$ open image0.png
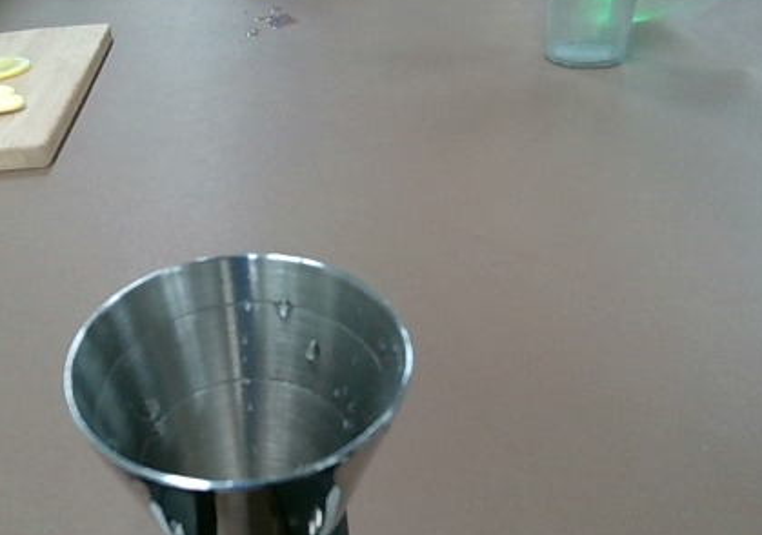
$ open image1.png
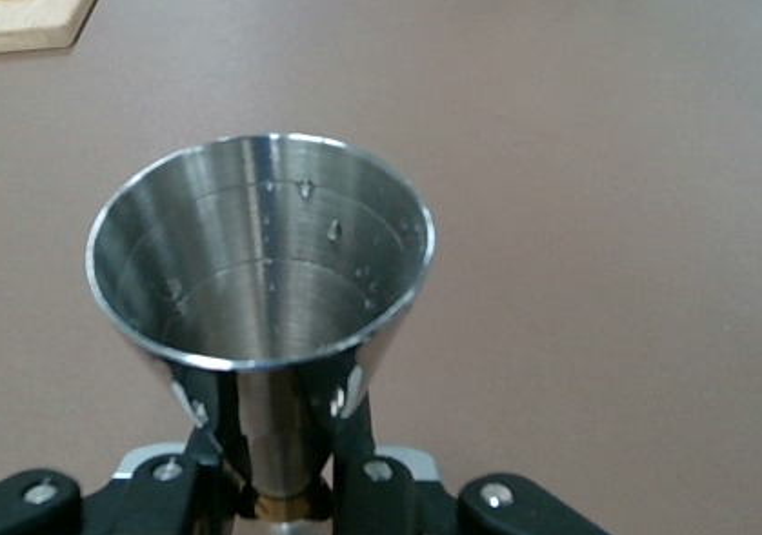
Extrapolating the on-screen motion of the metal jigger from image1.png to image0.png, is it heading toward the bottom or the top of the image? The bottom
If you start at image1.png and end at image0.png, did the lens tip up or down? Up
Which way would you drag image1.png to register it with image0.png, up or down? Down
